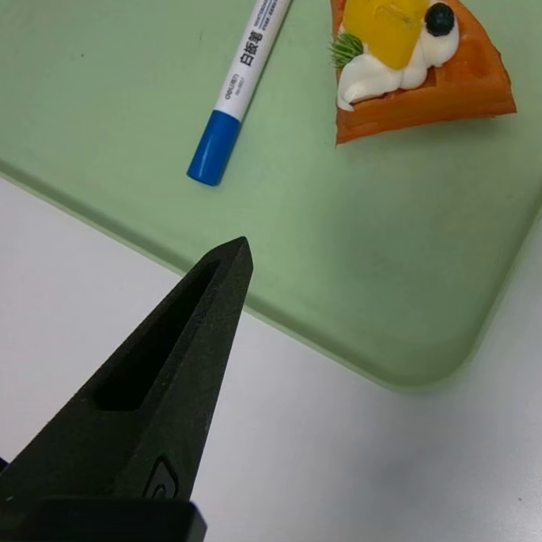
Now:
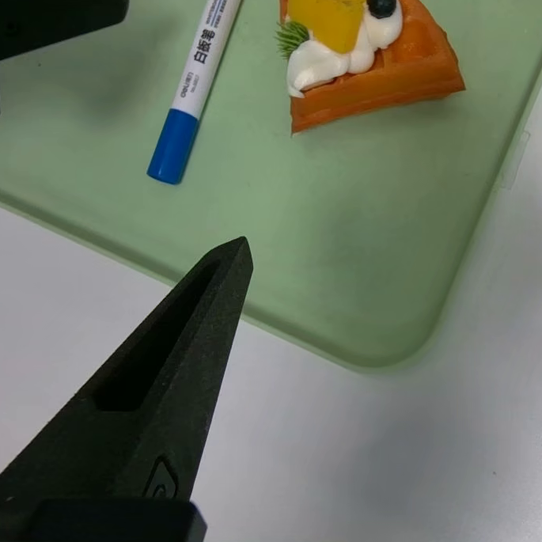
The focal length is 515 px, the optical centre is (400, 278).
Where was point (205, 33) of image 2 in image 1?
[253, 35]
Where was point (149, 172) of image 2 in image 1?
[189, 173]
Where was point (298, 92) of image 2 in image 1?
[348, 105]
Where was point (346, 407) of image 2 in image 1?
[373, 424]
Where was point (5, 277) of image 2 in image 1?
[39, 266]
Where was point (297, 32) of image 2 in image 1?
[351, 44]
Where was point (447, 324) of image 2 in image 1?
[481, 347]
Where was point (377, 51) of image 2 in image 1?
[431, 68]
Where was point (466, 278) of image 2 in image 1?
[503, 303]
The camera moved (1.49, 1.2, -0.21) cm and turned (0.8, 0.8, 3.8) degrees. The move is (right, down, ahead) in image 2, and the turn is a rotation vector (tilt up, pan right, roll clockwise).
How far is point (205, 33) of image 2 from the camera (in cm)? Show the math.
Same point in image 1: (253, 35)
Lens distortion: small
Corrected for the turn = (253, 35) rotated by (-0.8, -0.8, -3.8) degrees = (231, 53)
Shift in x = 231 − 205 = 26 px
Pixels from centre = 231 − 400 = -169 px
Depth = (focal length × move right − pixels from centre × move ahead) ÷ shift = (515 × 1.49 − (-169) × (-0.21)) ÷ 26 = (767.35 − 35.49) ÷ 26 = 731.86 ÷ 26 = 28.1 cm
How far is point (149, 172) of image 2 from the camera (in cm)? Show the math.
Same point in image 1: (189, 173)
Lens distortion: small
Corrected for the turn = (189, 173) rotated by (-0.8, -0.8, -3.8) degrees = (175, 194)
Shift in x = 175 − 149 = 26 px
Pixels from centre = 175 − 400 = -225 px
Depth = (focal length × move right − pixels from centre × move ahead) ÷ shift = (515 × 1.49 − (-225) × (-0.21)) ÷ 26 = (767.35 − 47.25) ÷ 26 = 720.1 ÷ 26 = 27.7 cm
